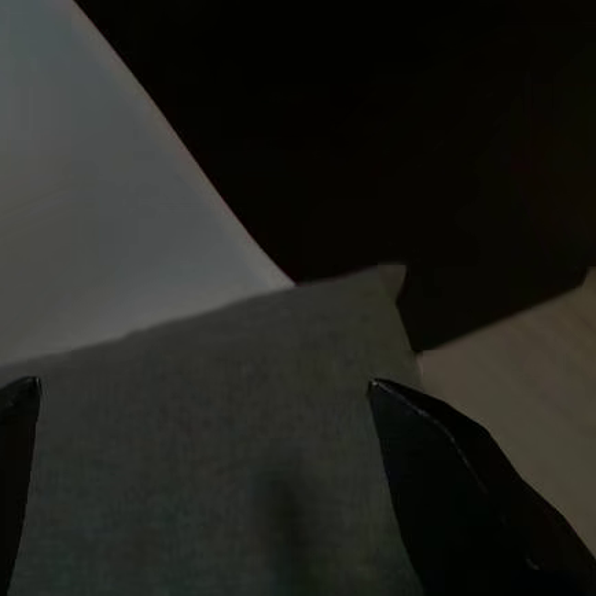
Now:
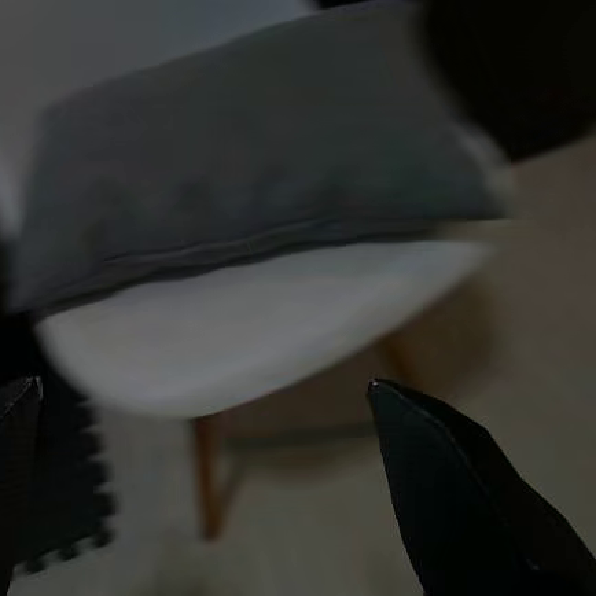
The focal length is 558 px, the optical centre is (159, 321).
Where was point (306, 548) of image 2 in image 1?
out of view
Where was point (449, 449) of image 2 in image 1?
on the gripper
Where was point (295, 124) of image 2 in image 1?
[215, 553]
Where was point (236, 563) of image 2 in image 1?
out of view
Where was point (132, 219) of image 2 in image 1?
out of view
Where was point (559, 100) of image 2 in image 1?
[527, 263]
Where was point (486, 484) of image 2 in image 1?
on the gripper
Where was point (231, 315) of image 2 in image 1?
out of view
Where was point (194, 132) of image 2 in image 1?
[61, 542]
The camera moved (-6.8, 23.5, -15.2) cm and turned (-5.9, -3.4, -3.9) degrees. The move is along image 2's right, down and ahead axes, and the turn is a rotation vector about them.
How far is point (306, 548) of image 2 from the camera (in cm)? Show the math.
Match in image 1: out of view, so can't triangulate
Estimated depth ≈ 74.9 cm
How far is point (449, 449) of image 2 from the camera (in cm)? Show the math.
Match in image 1: it moves with the camera, so can't triangulate
Estimated depth ≈ 8.2 cm
